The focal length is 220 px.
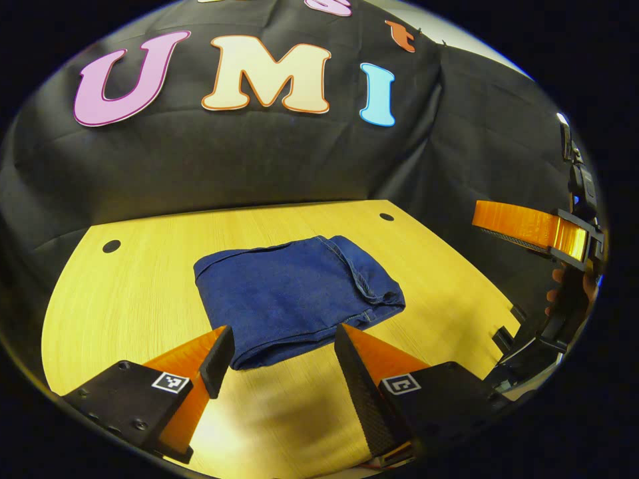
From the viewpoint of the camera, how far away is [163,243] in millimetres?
380

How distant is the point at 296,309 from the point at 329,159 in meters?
0.461

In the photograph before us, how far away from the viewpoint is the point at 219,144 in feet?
1.335

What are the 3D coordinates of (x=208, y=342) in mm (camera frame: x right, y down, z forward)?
(-65, 71, 100)

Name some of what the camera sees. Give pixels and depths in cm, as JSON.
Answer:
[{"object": "light wooden tabletop", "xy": [129, 293], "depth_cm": 24.7}, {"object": "wrinkled black cloth wall", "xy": [235, 160], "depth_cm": 45.4}]

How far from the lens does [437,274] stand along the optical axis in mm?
491

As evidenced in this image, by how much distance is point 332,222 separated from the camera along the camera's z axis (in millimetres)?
592

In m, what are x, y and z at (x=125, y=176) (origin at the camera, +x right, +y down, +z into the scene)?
(-0.471, -0.186, 0.332)

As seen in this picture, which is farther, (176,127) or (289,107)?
(289,107)

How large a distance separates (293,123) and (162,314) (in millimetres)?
540

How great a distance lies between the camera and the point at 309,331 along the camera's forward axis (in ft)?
0.862

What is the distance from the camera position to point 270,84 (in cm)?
35.6

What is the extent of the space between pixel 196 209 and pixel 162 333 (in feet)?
1.300

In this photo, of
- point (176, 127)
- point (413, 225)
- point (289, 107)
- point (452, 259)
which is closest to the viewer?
point (176, 127)

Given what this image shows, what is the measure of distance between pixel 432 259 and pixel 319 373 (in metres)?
0.471

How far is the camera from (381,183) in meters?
0.707

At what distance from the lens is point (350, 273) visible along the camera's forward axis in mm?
385

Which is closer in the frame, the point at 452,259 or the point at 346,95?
the point at 346,95
